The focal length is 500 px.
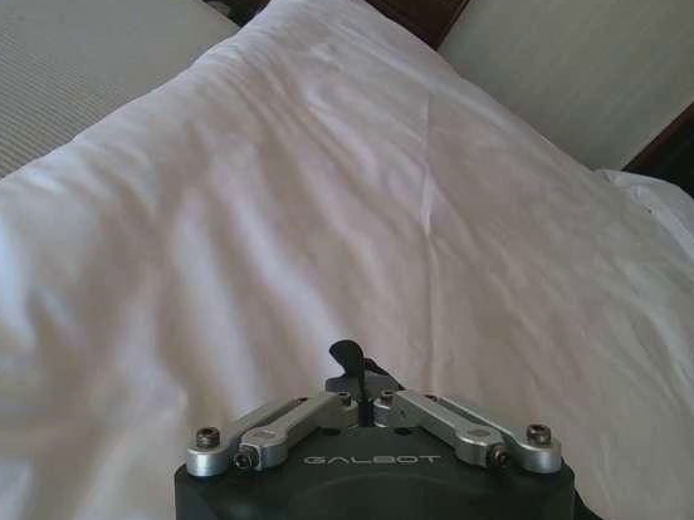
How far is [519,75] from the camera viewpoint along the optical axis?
3139mm

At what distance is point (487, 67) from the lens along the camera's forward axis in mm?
3130

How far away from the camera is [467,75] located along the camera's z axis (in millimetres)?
3142

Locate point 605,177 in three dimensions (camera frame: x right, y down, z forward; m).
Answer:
(0.823, -0.262, 1.606)

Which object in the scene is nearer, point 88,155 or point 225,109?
point 88,155

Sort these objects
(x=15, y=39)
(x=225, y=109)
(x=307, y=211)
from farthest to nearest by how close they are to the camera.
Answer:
1. (x=15, y=39)
2. (x=225, y=109)
3. (x=307, y=211)

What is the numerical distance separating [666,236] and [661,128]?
2.472 m

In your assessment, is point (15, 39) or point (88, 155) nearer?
point (88, 155)

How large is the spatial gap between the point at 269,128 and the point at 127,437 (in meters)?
0.361

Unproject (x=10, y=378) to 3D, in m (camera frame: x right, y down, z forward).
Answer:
(-0.139, 0.049, 0.198)

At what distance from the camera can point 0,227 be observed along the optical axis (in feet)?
0.845

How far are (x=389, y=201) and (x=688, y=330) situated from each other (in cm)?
50.4

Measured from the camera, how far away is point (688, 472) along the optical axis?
1.491ft

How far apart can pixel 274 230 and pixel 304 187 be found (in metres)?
0.089

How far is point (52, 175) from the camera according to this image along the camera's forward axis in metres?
0.306

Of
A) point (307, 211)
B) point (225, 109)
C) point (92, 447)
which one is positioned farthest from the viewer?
point (225, 109)

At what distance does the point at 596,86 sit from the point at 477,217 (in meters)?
3.051

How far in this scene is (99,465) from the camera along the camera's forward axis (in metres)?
0.194

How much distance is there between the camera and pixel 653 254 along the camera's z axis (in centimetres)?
92.7

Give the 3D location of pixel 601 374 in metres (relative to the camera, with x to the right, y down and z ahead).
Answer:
(0.251, 0.114, 0.491)

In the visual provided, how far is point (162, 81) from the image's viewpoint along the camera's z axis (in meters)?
0.821

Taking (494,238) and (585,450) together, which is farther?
(494,238)

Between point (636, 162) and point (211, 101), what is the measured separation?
3472 millimetres
